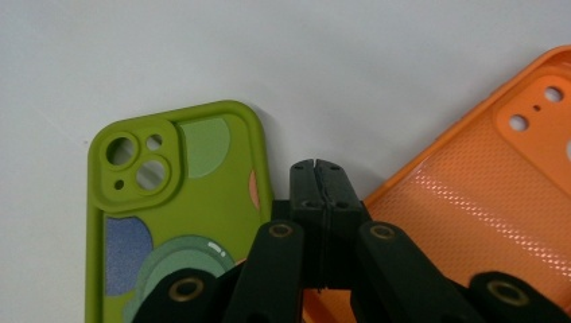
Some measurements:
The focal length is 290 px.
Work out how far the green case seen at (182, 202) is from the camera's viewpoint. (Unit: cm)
11.4
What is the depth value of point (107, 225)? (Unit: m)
0.115
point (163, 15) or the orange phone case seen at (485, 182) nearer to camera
orange phone case seen at (485, 182)
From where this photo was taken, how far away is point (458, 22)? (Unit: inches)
5.2
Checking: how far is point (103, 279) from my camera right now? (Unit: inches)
4.4
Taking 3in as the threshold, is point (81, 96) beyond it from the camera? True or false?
True
